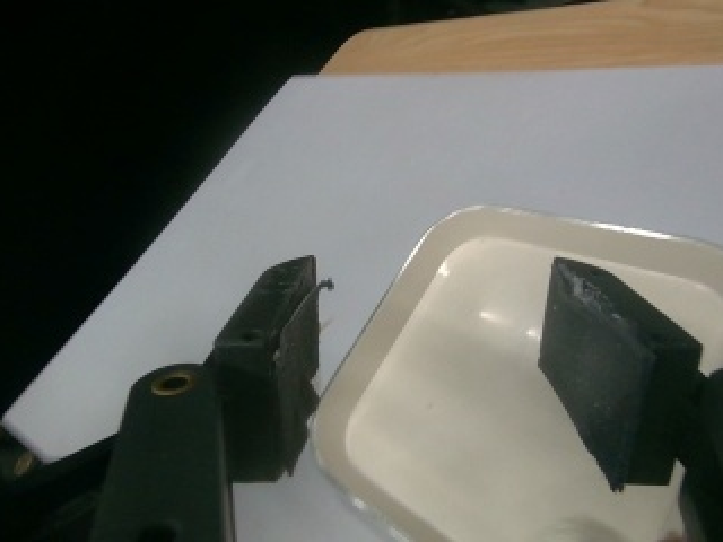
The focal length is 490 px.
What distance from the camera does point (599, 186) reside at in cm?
24.1

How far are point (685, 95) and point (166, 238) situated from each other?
1.357ft

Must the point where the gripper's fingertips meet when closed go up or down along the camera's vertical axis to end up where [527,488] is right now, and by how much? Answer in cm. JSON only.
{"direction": "down", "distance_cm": 7.4}

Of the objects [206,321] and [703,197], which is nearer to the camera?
[703,197]

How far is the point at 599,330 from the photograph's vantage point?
0.084 m

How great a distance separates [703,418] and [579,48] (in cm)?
33.9

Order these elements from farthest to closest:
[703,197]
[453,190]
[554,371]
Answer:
[453,190], [703,197], [554,371]

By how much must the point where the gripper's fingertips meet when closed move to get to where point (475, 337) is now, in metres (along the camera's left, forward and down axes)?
(-0.040, 0.117, 0.023)

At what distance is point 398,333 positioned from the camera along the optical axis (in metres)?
0.252

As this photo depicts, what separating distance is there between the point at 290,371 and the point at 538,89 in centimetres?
28.7

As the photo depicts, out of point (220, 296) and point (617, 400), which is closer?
point (617, 400)

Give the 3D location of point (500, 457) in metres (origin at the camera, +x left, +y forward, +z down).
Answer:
(-0.056, 0.193, 0.075)

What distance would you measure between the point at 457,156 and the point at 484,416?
6.73 inches

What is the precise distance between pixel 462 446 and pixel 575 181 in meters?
0.146

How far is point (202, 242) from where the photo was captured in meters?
0.421

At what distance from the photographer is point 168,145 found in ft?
2.808

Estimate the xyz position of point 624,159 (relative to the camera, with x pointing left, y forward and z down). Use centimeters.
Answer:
(-13.3, 24.2, -5.7)

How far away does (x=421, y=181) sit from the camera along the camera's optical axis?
1.035 ft

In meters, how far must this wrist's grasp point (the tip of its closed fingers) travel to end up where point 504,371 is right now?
0.117

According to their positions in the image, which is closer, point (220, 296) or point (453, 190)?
point (453, 190)

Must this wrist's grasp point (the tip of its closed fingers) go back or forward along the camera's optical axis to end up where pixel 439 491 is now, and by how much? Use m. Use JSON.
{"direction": "forward", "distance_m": 0.087}

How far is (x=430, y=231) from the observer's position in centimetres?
25.8

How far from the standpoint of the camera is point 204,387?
0.233 feet

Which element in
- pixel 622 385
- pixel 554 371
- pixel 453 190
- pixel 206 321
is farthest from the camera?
pixel 206 321

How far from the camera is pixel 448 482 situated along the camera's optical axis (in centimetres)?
19.9

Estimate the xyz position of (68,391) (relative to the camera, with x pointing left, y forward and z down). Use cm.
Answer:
(23.3, 39.8, 9.7)

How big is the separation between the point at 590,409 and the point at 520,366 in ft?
0.412
